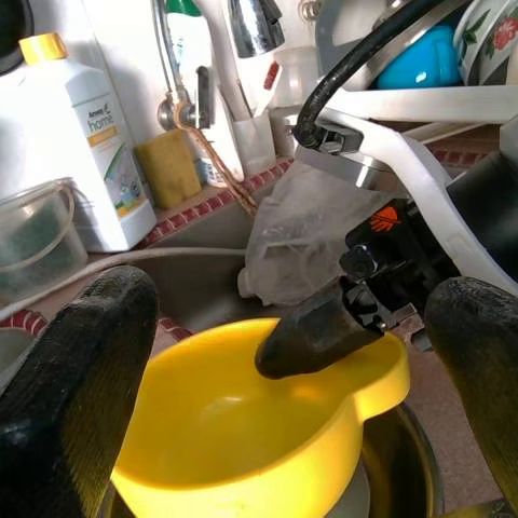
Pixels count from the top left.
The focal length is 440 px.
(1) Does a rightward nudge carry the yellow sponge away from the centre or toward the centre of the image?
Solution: toward the centre
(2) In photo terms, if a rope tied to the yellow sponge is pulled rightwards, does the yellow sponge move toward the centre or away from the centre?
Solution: toward the centre
